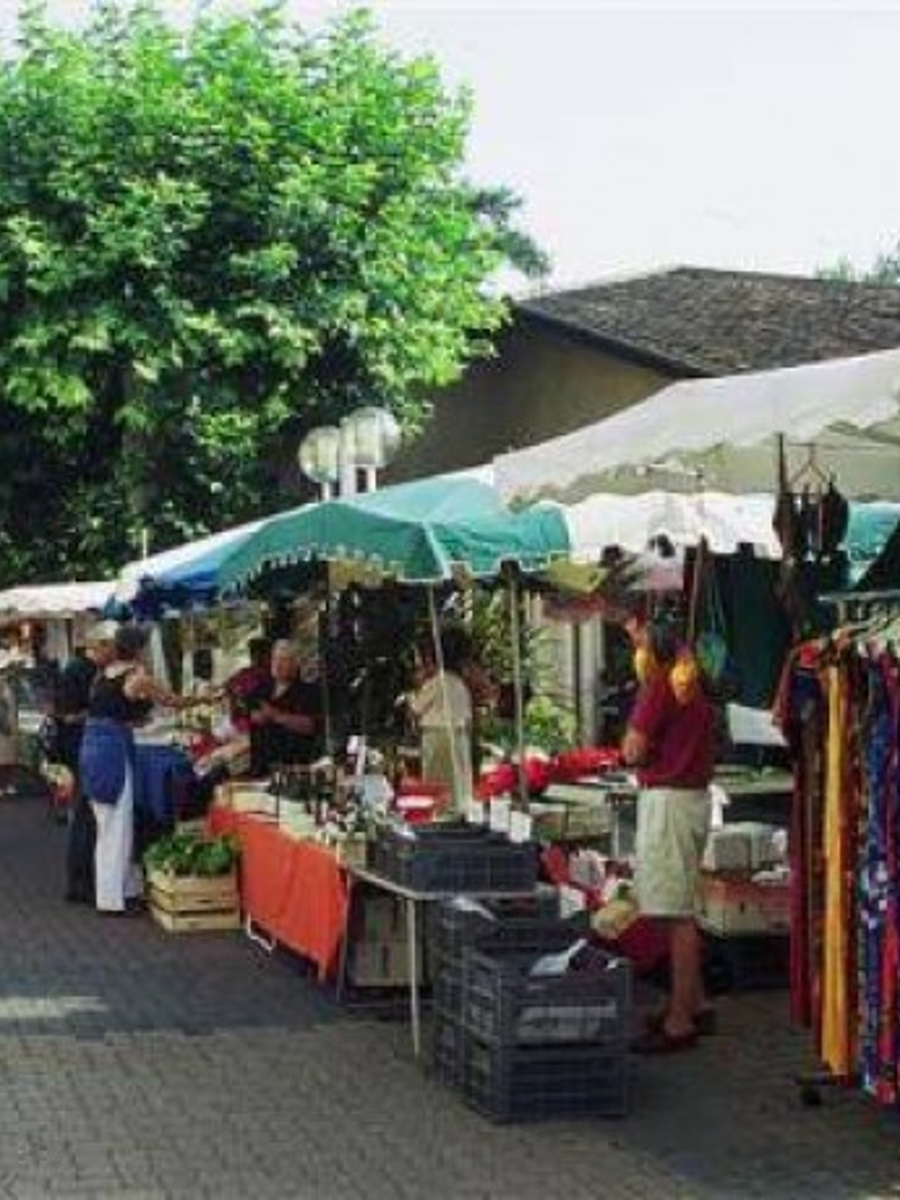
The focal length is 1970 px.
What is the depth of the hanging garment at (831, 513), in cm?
846.1
